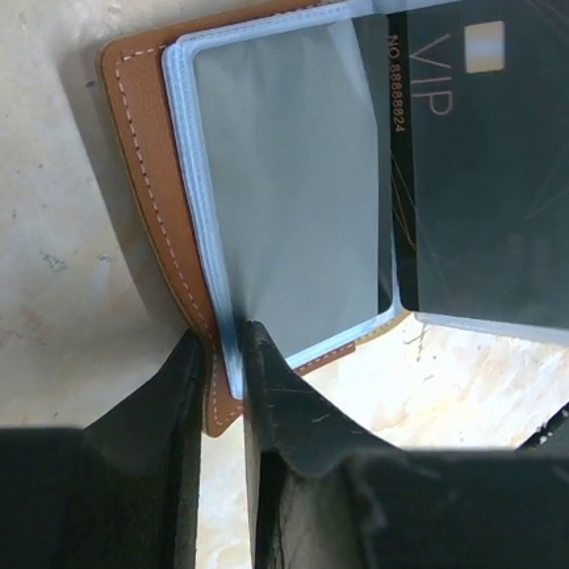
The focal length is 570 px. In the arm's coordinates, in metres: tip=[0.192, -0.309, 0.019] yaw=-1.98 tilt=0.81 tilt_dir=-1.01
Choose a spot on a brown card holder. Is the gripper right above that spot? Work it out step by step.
Brown card holder: at (133, 84)
Spot straight below the gripper: (226, 336)
Gap right in the image ≈ -0.025 m
Gap up in the image ≈ 0.062 m
Image right, in the arm's axes = (cos(yaw), sin(yaw)) = (cos(-1.98), sin(-1.98)) = (-0.398, -0.917)
Image up, in the arm's axes = (-sin(yaw), cos(yaw)) = (0.917, -0.398)
Move = gap right × image right + gap up × image up = -0.025 × (-0.398, -0.917) + 0.062 × (0.917, -0.398) = (0.067, -0.002) m
Target = tip + move = (0.192, -0.309) + (0.067, -0.002) = (0.259, -0.311) m
Length of the move = √(0.067² + (-0.002)²) = 0.067 m
Lined up (within 0.02 m)? 0.067 ≥ 0.02, so no
